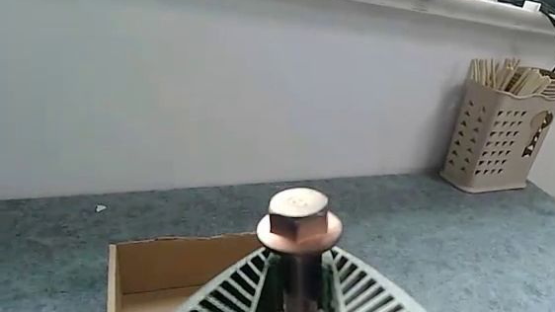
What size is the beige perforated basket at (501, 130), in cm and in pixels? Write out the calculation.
Real size ~ 15.5 cm
Edges: (485, 190), (513, 95)
Apparent size = sqrt((513 - 485)**2 + (190 - 95)**2) = 99 px
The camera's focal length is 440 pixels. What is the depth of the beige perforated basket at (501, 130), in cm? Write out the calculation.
Distance from the camera = focal length * real size / apparent size = 440 * 15.5 / 99 = 68.9 cm
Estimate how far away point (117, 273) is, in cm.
32.7
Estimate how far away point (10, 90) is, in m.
0.408
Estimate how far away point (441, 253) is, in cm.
51.5
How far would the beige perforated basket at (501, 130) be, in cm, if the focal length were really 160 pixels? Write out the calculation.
Distance from the camera = focal length * real size / apparent size = 160 * 15.5 / 99 = 25.1 cm
